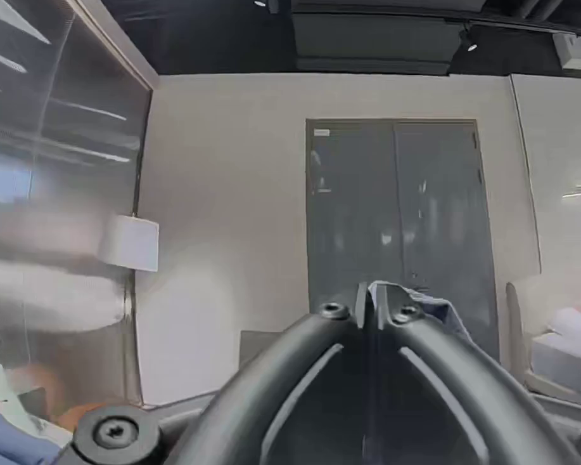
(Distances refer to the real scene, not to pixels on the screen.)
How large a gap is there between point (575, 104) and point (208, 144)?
3.394 metres

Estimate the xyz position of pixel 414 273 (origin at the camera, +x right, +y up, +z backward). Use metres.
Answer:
(0.904, -0.330, -2.620)

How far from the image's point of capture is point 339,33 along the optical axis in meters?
2.270

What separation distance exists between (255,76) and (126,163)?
4.216 ft

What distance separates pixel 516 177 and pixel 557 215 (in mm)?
514

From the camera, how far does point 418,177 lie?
2.660 metres

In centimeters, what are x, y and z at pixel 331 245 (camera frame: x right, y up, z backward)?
(29.6, -10.1, -269.5)

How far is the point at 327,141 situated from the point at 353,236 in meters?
0.770

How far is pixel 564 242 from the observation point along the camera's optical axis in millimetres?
2456

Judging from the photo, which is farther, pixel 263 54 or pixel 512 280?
pixel 263 54

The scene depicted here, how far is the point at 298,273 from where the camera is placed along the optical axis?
2697 millimetres

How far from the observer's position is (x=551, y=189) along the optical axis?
2.501 metres

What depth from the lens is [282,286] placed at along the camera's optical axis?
2699 mm

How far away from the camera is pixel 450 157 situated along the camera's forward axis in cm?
264.0

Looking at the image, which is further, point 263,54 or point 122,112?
point 263,54

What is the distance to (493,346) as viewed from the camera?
8.255 ft

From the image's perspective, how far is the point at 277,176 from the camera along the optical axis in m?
2.764

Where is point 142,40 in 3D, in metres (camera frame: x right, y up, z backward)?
(-1.536, 1.706, -3.032)

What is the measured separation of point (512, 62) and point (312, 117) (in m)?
2.002

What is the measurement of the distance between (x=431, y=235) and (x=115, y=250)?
216.7 cm
